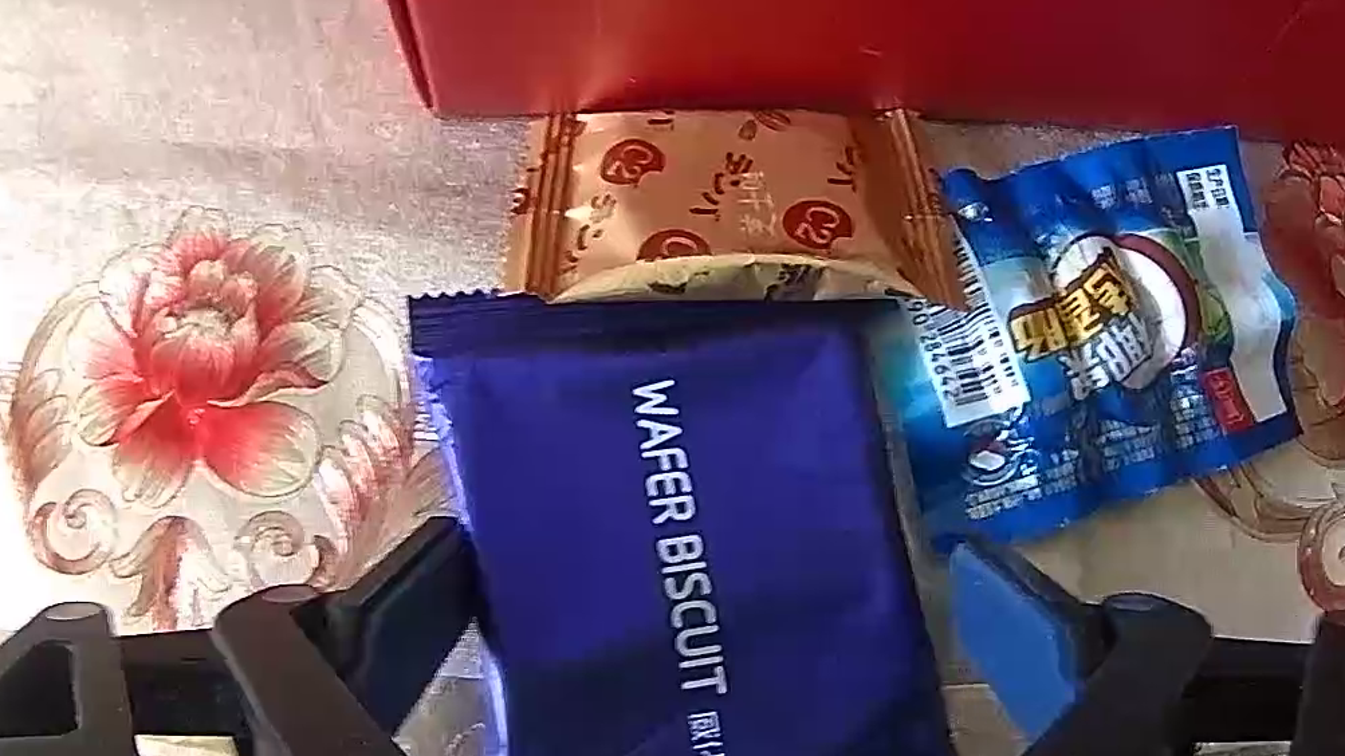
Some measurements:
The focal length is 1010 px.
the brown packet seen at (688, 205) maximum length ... 3.0 inches
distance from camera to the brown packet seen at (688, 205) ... 6.6 inches
